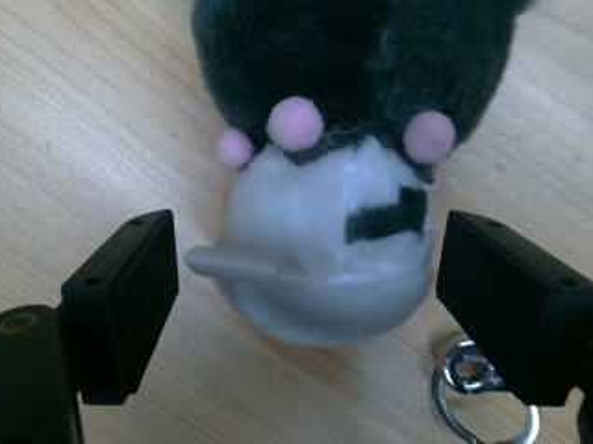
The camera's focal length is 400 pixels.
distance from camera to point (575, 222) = 0.13m
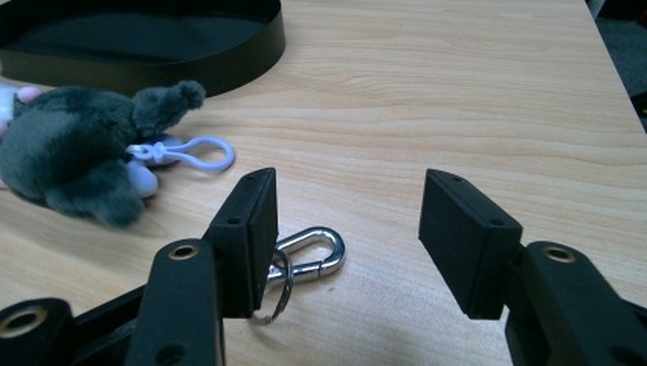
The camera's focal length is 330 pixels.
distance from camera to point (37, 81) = 0.27m
